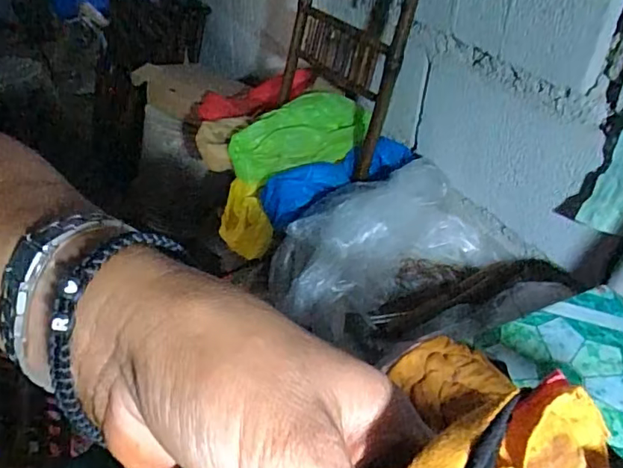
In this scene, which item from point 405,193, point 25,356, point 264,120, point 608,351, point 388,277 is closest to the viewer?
point 25,356

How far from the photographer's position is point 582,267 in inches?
26.89

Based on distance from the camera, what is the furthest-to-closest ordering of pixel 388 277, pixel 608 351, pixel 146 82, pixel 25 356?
pixel 146 82 → pixel 388 277 → pixel 608 351 → pixel 25 356

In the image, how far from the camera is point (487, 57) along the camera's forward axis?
0.735m

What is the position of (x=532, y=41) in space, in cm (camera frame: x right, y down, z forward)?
(28.1, -24.4, 66.0)

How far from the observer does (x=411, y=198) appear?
2.650 ft

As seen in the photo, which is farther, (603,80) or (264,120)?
(264,120)

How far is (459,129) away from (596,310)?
1.311 feet

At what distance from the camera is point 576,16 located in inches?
23.71

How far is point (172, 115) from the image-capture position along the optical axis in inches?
50.97

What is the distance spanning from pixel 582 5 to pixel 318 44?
451mm

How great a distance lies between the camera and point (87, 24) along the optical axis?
97.33 inches

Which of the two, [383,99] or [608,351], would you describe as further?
[383,99]

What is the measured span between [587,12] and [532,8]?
76 millimetres

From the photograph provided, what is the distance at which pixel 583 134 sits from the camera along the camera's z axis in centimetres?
62.8

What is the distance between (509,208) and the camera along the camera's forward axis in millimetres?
770

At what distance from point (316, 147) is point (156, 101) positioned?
1.941 ft

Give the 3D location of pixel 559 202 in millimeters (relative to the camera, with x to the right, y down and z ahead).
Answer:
(326, -41, 684)

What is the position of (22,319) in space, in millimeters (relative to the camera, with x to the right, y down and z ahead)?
(-96, 28, 172)

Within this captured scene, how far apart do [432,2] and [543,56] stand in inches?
8.60

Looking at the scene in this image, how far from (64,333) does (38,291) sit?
28mm

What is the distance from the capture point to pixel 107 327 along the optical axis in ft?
0.480

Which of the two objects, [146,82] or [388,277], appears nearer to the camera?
[388,277]
